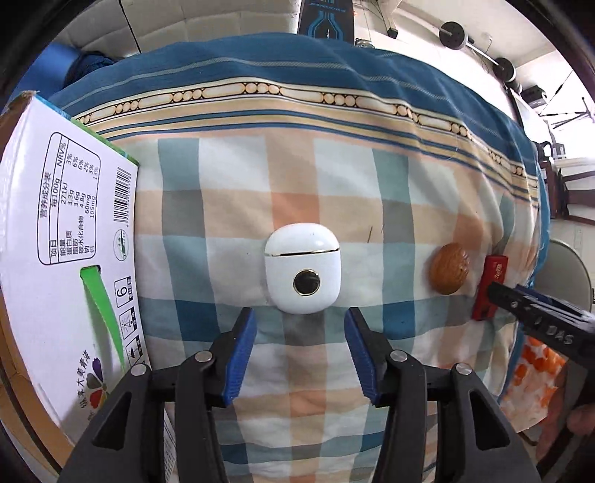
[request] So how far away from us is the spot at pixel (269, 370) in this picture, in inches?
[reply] approximately 7 in
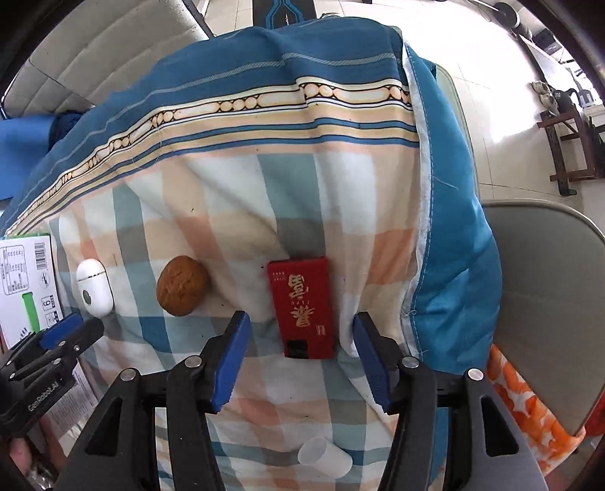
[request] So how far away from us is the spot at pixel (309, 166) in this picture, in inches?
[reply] approximately 4 in
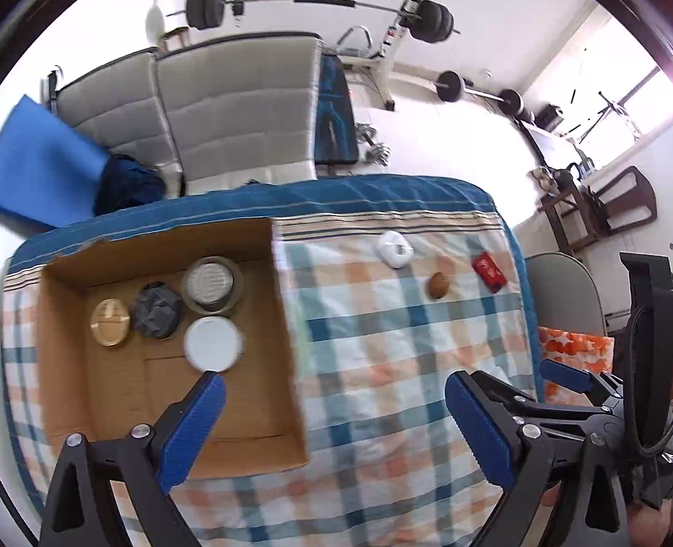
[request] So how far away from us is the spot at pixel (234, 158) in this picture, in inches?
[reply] approximately 27 in
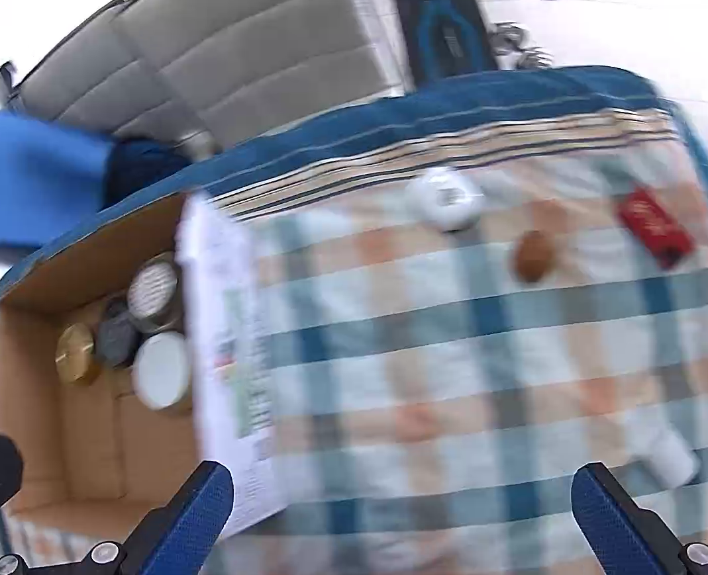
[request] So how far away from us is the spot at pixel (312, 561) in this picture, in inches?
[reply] approximately 11 in
